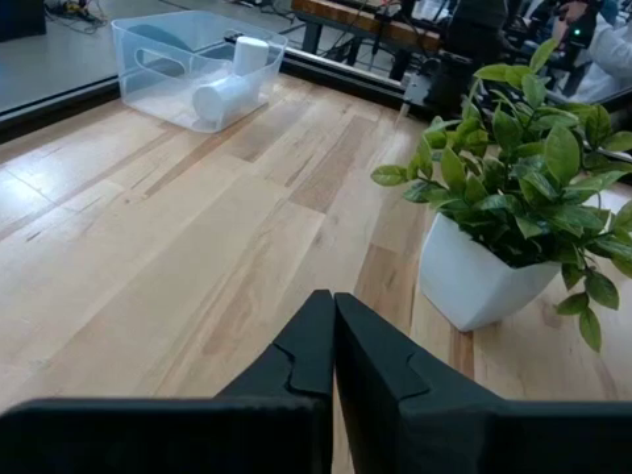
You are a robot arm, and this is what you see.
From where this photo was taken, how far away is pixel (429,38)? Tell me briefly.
From where the picture was taken, pixel (429,38) is about 1637 millimetres away.
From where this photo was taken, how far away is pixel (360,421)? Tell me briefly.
From where the picture was taken, pixel (360,421) is about 78 millimetres away.
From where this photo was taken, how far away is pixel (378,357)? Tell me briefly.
From where the picture was taken, pixel (378,357) is about 71 millimetres away.
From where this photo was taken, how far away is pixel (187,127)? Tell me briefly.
From where the picture was taken, pixel (187,127) is about 476 millimetres away.
